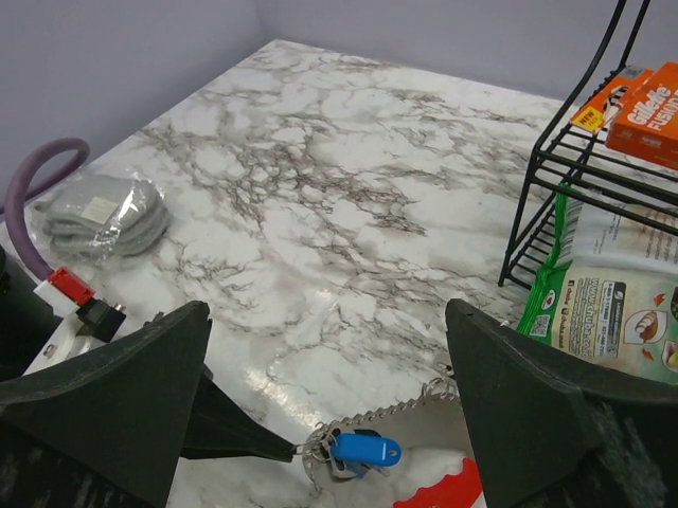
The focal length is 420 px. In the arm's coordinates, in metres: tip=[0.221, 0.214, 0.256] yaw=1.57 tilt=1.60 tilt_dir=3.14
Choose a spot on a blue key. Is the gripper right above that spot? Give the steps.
Blue key: pixel (371, 450)
Where the gripper would land: (369, 455)
Gap right in the image ~ 0.002 m
Gap up in the image ~ 0.003 m
Image right, in the arm's axes = (cos(yaw), sin(yaw)) = (cos(1.57), sin(1.57)) = (0.001, 1.000)
Image up, in the arm's axes = (-sin(yaw), cos(yaw)) = (-1.000, 0.001)
Move = gap right * image right + gap up * image up = 0.002 * (0.001, 1.000) + 0.003 * (-1.000, 0.001) = (-0.003, 0.002) m
Goal = tip + move = (0.221, 0.214) + (-0.003, 0.002) = (0.218, 0.216) m
Distance to move = sqrt((-0.003)**2 + 0.002**2) = 0.004 m
Lined up (within 0.02 m)? 0.004 < 0.02, so yes
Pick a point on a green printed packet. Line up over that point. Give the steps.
Green printed packet: pixel (608, 316)
Where the gripper would land: (369, 455)
Gap right in the image ~ 0.187 m
Gap up in the image ~ 0.088 m
Image right, in the arm's axes = (cos(yaw), sin(yaw)) = (cos(1.57), sin(1.57)) = (0.001, 1.000)
Image up, in the arm's axes = (-sin(yaw), cos(yaw)) = (-1.000, 0.001)
Move = gap right * image right + gap up * image up = 0.187 * (0.001, 1.000) + 0.088 * (-1.000, 0.001) = (-0.088, 0.187) m
Goal = tip + move = (0.221, 0.214) + (-0.088, 0.187) = (0.133, 0.401) m
Distance to move = sqrt((-0.088)**2 + 0.187**2) = 0.207 m
Lined up before moving (within 0.02 m)? 0.207 >= 0.02, so no
